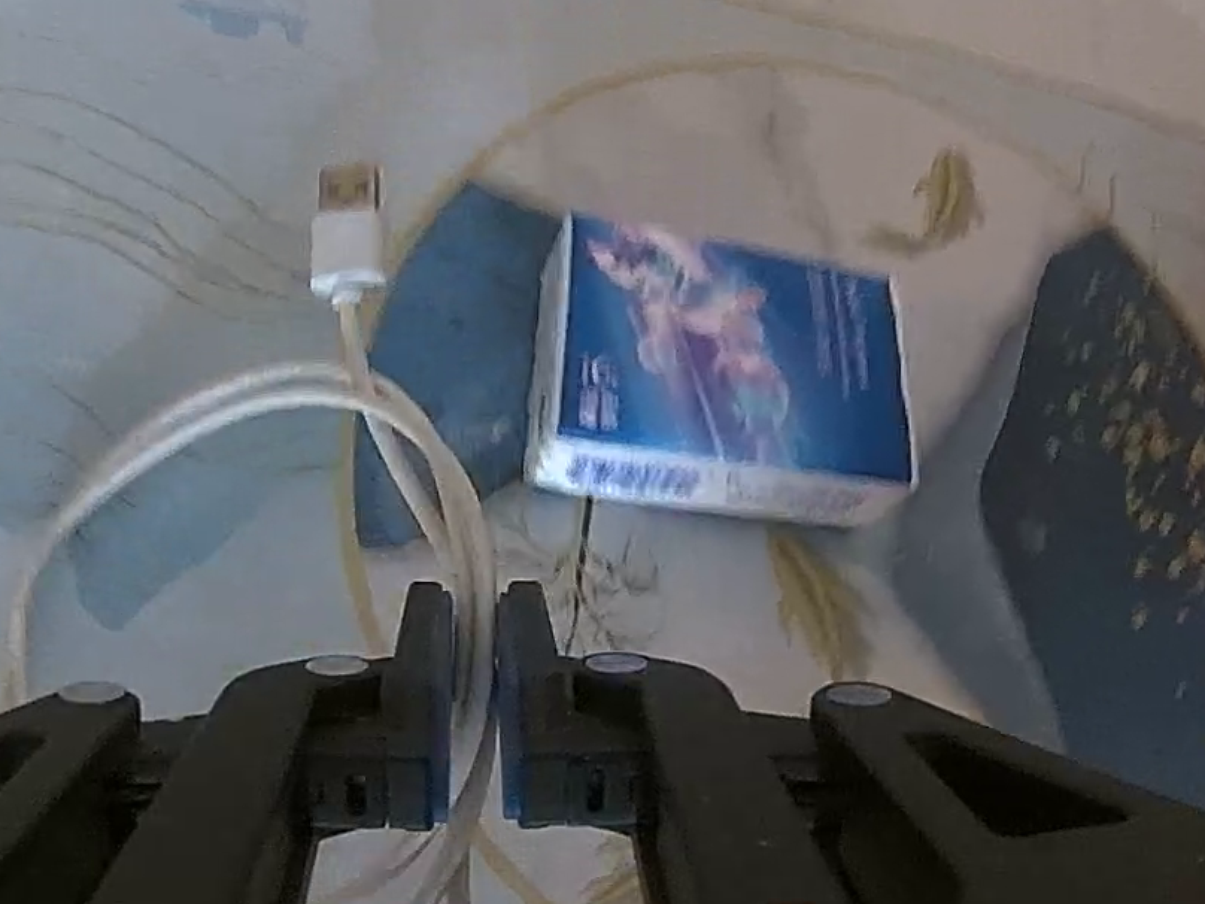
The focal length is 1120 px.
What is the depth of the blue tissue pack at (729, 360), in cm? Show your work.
Physical size ≈ 5.5 cm
Edge pixels: (709, 513), (745, 244)
Size in the image = √((745 − 709)² + (513 − 244)²) = 271 px
Depth = focal length × physical size ÷ size in the image = 1120 × 5.5 ÷ 271 = 22.7 cm
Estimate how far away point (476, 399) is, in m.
0.232
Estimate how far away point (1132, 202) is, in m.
0.297
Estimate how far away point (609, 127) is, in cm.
27.5
